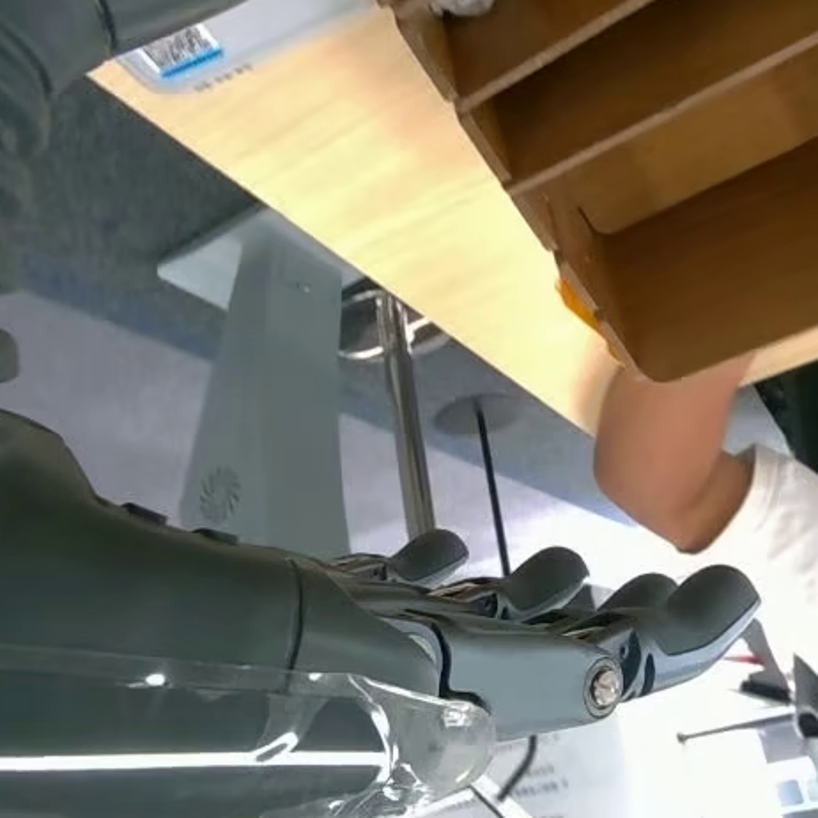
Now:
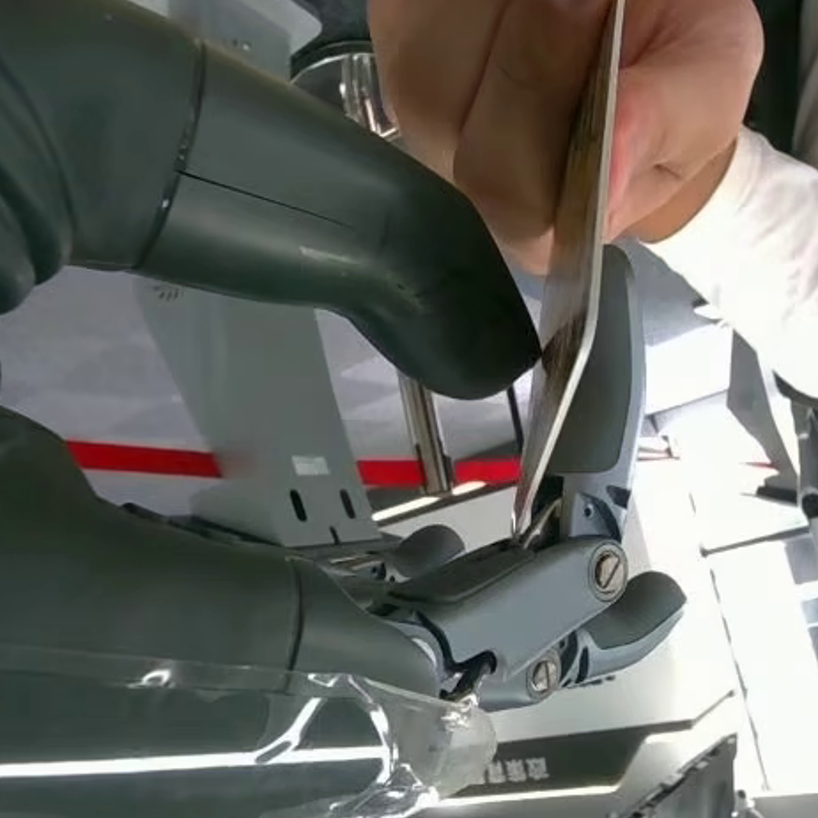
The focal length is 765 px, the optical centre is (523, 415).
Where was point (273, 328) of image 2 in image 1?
[311, 551]
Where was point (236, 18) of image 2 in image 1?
[300, 262]
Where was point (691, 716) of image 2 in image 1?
out of view
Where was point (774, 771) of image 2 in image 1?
out of view
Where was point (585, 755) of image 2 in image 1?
out of view
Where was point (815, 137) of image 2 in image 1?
out of view
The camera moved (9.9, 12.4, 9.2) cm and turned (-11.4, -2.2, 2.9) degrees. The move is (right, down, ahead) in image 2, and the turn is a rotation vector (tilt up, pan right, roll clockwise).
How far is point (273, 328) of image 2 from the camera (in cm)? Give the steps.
Same point in image 1: (311, 551)
Lens distortion: small
Without the rotation = (311, 551) rotated by (11.4, 2.2, -2.9) degrees = (349, 406)
Disparity in y = 406 - 328 = 78 px
Pixels from centre = 406 - 415 = -9 px
Depth = (focal length × move down - pixels from centre × move ahead) / disparity = (765 × 12.4 - (-9) × 9.2) / 78 = (9486 - (-82.8)) / 78 = 9568.8 / 78 = 122.7 cm
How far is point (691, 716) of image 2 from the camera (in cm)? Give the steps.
Same point in image 1: out of view, so can't triangulate
Estimated depth ≈ 469.7 cm
